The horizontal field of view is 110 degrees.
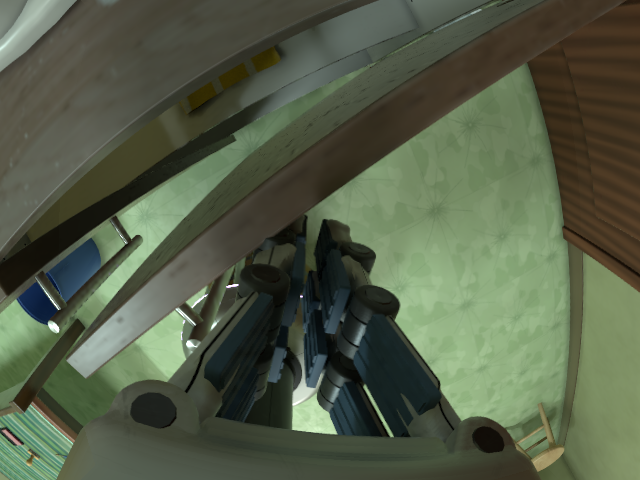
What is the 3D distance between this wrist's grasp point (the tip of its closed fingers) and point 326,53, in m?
0.363

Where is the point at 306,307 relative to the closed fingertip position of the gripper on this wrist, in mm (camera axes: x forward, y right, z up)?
(2, 1, -14)

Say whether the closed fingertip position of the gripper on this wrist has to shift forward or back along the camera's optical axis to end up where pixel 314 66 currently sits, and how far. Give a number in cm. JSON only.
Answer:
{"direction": "forward", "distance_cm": 25.4}

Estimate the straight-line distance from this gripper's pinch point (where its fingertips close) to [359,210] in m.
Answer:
0.825

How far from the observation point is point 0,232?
0.108 meters

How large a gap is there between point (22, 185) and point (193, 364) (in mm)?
121

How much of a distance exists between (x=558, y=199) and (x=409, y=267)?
0.615 m

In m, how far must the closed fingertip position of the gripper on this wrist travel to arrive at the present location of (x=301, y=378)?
0.592

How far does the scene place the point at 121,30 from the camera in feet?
0.275

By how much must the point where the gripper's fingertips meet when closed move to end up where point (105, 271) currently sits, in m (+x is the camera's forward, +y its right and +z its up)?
(0.113, -0.190, -0.012)

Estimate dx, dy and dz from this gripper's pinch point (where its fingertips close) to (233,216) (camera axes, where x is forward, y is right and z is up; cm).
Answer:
(-3.3, -2.4, 2.6)

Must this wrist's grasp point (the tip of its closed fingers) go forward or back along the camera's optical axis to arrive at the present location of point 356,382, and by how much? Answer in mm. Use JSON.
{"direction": "back", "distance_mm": 45}

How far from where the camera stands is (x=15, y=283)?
132mm

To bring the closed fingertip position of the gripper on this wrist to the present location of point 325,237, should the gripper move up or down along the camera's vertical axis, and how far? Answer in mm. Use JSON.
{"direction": "up", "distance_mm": 18}

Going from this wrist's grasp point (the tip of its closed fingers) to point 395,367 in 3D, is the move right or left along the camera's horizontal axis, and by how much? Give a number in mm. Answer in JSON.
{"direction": "right", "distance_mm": 26}

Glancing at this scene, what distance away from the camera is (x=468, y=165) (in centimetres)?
91.6

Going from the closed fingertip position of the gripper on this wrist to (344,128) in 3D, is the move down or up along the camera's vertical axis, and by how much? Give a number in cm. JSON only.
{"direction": "up", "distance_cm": 5.4}

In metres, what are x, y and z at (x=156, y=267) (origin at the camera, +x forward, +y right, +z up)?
(0.133, -0.072, -0.012)

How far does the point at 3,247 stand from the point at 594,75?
1.004 metres

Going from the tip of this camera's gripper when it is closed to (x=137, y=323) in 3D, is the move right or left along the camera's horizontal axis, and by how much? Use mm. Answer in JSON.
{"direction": "left", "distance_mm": 75}
